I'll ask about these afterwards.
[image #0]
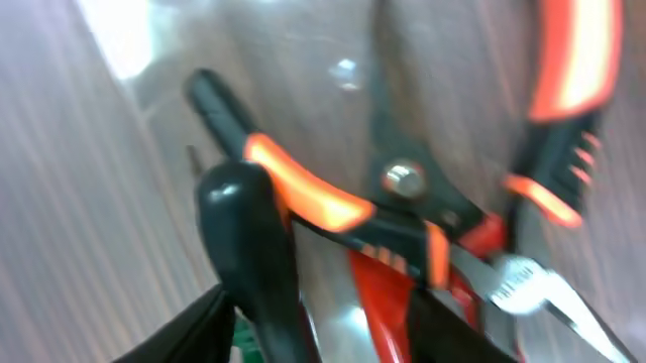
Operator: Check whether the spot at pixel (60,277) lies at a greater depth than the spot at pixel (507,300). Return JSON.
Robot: {"estimate": true}
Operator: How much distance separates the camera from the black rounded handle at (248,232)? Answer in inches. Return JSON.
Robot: {"estimate_in": 2.9}
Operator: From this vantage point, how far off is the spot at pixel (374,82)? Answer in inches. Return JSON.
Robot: {"estimate_in": 4.3}
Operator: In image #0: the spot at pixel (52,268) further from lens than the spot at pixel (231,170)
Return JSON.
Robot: {"estimate": true}
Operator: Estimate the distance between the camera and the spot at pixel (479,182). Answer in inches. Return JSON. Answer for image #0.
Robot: {"estimate_in": 4.4}
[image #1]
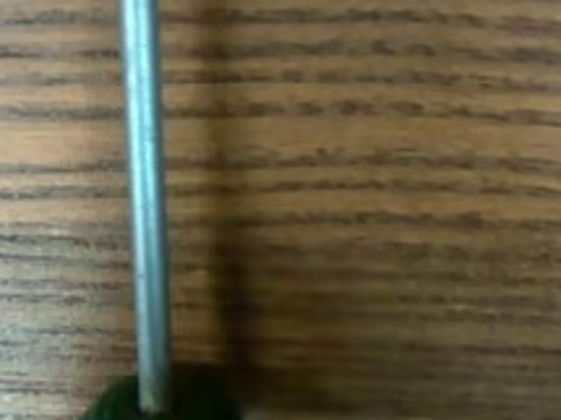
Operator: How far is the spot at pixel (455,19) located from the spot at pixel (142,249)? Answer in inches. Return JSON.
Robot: {"estimate_in": 1.4}
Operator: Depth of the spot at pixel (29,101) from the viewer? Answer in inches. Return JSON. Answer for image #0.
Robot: {"estimate_in": 5.0}
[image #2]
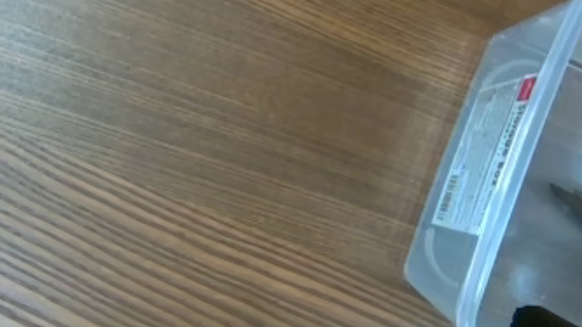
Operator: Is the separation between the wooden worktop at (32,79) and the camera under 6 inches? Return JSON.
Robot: {"estimate": false}
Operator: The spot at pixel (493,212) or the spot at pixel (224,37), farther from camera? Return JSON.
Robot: {"estimate": "spot at pixel (224,37)"}
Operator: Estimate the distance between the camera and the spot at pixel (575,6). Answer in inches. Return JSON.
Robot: {"estimate_in": 9.9}
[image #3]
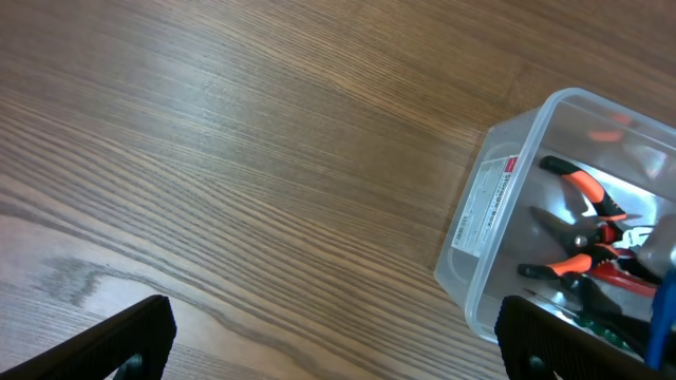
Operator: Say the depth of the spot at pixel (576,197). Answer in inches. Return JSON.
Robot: {"estimate_in": 13.3}
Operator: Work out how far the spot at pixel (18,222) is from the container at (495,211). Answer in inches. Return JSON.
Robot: {"estimate_in": 15.5}
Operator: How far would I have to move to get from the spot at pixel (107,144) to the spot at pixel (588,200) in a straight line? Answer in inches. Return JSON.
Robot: {"estimate_in": 18.0}
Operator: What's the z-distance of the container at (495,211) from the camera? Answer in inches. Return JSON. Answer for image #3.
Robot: {"estimate_in": 9.3}
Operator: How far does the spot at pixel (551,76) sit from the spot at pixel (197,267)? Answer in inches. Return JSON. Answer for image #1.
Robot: {"estimate_in": 1.5}
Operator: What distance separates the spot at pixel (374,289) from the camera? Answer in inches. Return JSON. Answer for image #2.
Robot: {"estimate_in": 13.6}
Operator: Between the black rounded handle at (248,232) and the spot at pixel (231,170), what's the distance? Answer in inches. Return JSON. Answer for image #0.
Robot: {"estimate_in": 0.6}
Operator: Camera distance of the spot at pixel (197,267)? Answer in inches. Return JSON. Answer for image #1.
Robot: {"estimate_in": 3.3}
